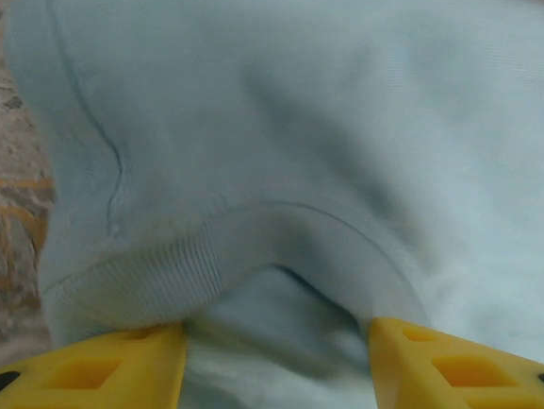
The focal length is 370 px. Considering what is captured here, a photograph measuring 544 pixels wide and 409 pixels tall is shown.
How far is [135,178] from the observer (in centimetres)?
8.0

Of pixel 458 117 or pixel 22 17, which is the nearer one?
pixel 22 17

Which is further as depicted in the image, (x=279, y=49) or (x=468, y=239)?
(x=468, y=239)

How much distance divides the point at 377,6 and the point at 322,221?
56 mm

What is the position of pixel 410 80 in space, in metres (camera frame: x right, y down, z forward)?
(0.037, -0.033, 0.097)

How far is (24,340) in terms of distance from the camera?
3.43 inches

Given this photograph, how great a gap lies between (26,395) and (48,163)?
0.047 metres

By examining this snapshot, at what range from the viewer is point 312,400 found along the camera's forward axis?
10.1 cm

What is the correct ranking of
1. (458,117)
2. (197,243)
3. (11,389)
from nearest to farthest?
1. (11,389)
2. (197,243)
3. (458,117)

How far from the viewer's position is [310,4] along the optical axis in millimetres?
87

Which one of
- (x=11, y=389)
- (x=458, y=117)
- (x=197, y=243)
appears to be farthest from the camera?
(x=458, y=117)

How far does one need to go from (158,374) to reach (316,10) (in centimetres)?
8.9

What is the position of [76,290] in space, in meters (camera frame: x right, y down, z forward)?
(-0.042, 0.018, 0.078)

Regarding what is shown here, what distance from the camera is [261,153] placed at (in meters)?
0.088

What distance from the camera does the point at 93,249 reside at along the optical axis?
0.078m

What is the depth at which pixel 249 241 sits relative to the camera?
0.289 ft

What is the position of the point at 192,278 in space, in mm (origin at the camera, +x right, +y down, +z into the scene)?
(-18, 17, 83)

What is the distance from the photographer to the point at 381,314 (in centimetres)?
9.7

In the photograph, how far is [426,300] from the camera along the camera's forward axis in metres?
0.105

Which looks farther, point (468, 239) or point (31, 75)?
point (468, 239)

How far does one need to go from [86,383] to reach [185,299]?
24mm

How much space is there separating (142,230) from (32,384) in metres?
0.032

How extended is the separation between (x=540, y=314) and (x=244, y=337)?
100mm
